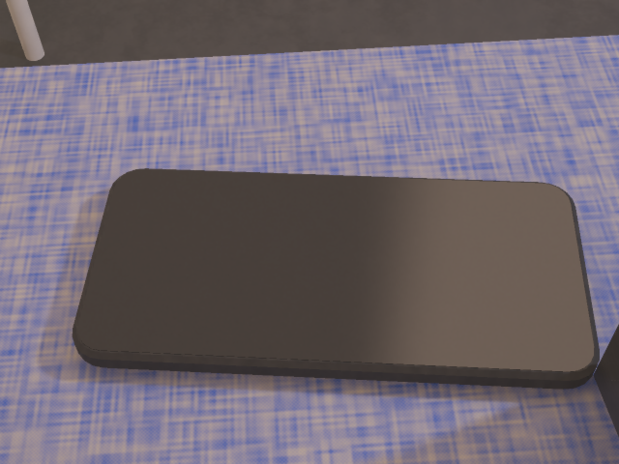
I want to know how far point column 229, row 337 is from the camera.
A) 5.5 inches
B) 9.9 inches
B)
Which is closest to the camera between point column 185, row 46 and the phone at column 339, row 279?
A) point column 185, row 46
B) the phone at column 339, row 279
B)
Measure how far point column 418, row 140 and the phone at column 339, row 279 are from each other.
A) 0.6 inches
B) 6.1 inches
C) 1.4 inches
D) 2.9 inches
D)
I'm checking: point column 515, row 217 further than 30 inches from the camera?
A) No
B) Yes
A)
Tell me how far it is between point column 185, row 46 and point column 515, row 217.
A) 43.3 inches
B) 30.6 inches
A)
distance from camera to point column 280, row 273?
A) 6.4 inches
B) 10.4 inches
B)
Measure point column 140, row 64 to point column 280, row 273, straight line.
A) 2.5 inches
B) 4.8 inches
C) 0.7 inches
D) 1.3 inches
B)
